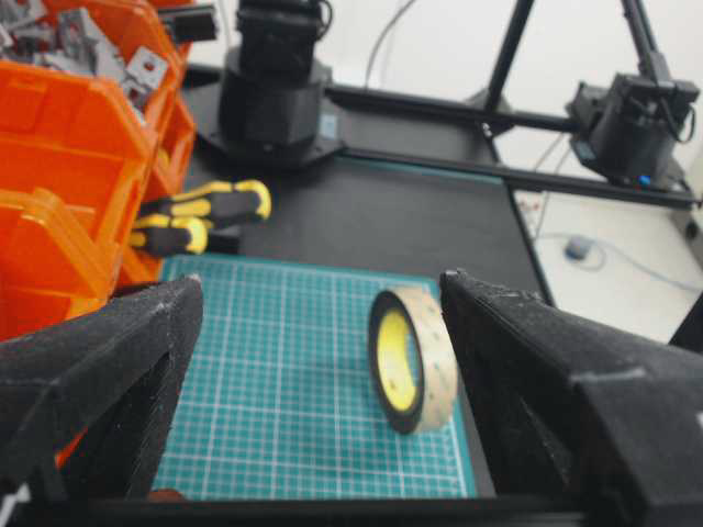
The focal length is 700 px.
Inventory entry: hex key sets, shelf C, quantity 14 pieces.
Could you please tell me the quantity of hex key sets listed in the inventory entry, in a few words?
14 pieces
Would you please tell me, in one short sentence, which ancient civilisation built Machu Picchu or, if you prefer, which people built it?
Machu Picchu was built by the Inca.
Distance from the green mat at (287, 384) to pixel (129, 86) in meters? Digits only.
0.292
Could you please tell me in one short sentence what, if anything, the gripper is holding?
The gripper isn't holding anything.
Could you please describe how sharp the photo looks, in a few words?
Slightly soft and blurry
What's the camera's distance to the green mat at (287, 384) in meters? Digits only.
0.602
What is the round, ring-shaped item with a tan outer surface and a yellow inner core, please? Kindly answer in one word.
Tape
